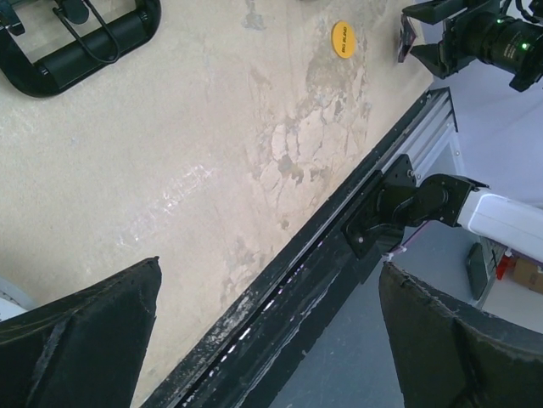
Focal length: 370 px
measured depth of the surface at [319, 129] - 495 mm
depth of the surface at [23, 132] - 286 mm
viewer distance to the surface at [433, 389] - 91 mm
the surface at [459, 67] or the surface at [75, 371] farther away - the surface at [459, 67]
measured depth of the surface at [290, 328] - 487 mm
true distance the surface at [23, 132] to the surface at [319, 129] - 333 mm
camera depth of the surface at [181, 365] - 393 mm
